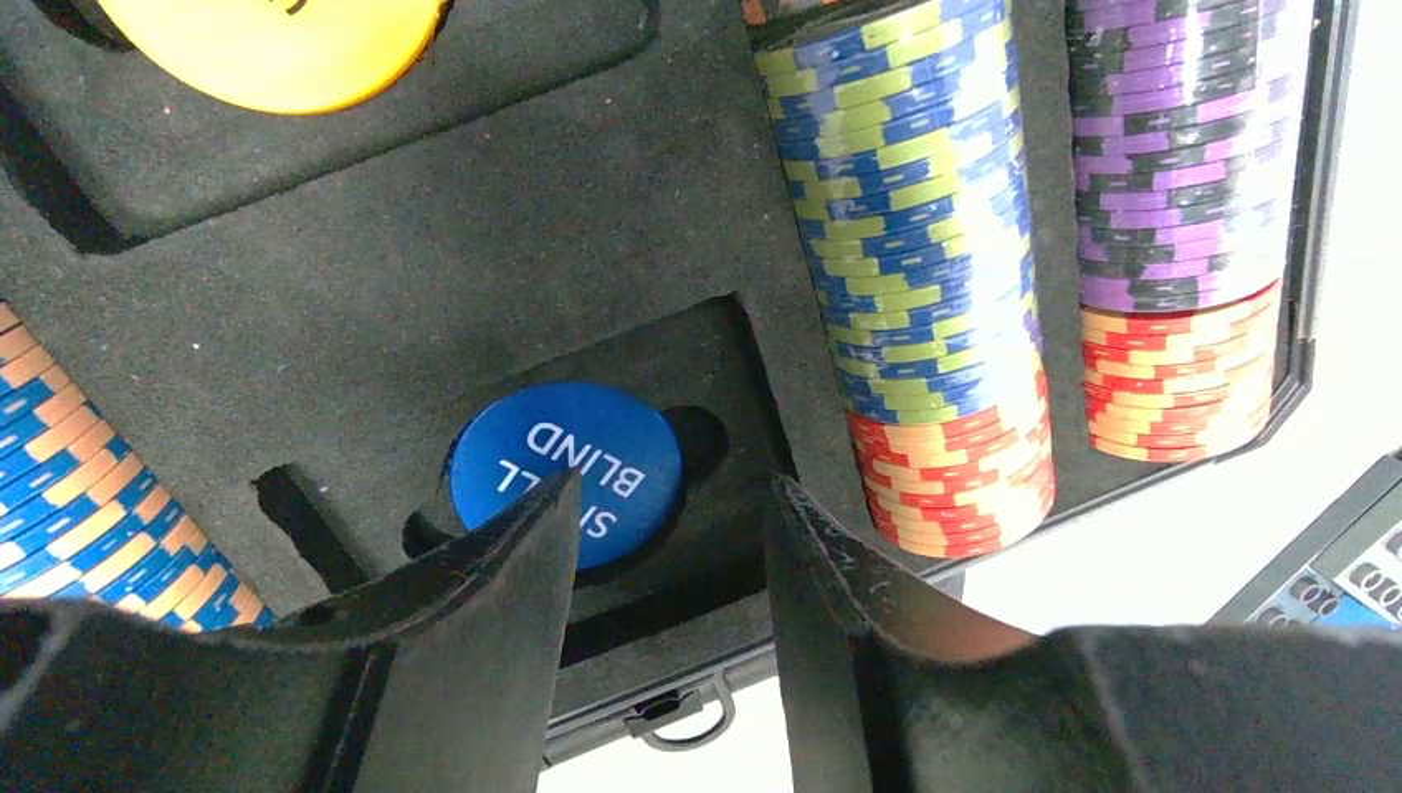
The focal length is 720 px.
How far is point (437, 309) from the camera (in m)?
0.114
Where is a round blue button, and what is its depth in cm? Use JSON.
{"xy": [567, 425], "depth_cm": 14.3}
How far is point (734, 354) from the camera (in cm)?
13.9
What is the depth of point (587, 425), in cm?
14.4
